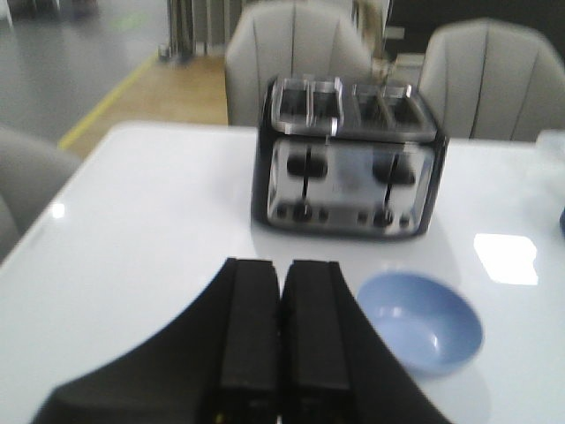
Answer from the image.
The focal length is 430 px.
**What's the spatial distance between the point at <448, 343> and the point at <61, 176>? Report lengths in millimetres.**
I'd say 651 millimetres.

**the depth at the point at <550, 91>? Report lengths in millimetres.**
Maybe 1300 millimetres.

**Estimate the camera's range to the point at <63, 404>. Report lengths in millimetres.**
That's 60 millimetres.

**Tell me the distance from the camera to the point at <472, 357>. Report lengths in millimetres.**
Somewhere near 420 millimetres.

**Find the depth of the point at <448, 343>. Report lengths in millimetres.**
Maybe 484 millimetres.

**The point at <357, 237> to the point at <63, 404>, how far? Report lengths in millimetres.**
Straight line: 611 millimetres.

